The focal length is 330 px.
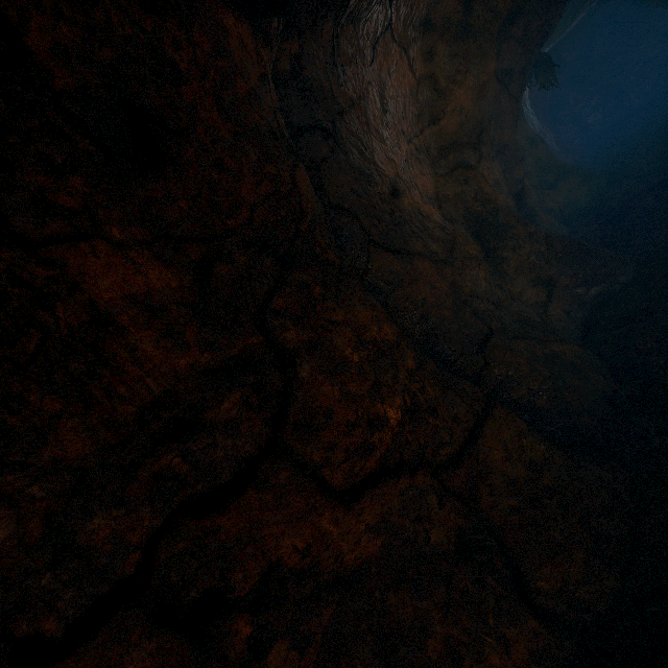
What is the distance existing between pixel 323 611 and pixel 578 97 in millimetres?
25180

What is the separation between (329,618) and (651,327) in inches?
175

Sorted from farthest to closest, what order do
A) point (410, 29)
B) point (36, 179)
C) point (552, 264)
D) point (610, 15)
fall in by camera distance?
1. point (610, 15)
2. point (552, 264)
3. point (410, 29)
4. point (36, 179)

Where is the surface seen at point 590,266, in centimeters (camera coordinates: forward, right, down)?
(529, 406, -107)

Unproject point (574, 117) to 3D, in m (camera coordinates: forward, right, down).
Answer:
(18.58, 13.38, -12.05)

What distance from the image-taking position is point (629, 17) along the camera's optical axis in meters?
15.3

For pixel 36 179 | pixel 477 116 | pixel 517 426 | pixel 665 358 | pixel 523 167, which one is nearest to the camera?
pixel 36 179

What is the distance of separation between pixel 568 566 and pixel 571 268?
466 centimetres

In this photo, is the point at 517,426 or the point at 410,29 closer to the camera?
the point at 517,426

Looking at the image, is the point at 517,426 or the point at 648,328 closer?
the point at 517,426

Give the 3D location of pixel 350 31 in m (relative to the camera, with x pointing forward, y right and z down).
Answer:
(3.13, 0.15, -2.83)

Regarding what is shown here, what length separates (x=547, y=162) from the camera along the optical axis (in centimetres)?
1034

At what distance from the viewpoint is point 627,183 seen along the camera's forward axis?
9.02m

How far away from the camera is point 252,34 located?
7.63ft

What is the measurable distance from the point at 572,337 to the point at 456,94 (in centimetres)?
416

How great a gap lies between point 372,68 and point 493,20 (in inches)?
118

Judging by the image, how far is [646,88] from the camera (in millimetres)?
16500

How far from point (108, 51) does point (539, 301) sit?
5.50 m

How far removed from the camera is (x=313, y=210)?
2861mm

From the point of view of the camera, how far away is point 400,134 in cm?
445

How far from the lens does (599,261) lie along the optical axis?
529 centimetres

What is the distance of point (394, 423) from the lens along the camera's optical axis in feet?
7.45

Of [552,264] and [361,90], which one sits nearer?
[361,90]
